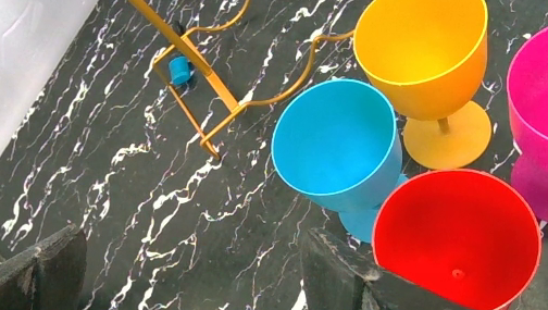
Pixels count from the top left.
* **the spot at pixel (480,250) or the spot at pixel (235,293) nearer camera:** the spot at pixel (480,250)
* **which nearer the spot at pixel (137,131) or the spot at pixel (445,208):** the spot at pixel (445,208)
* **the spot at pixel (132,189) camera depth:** 0.592 m
